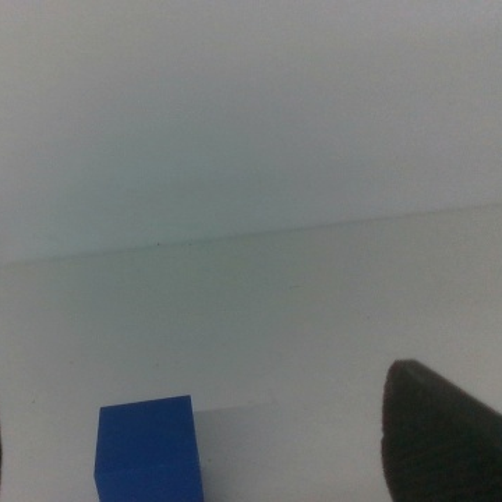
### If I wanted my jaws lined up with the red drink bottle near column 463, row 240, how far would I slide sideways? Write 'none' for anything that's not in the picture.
none

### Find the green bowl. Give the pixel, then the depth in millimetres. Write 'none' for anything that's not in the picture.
none

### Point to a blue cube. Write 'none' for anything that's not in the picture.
column 149, row 449

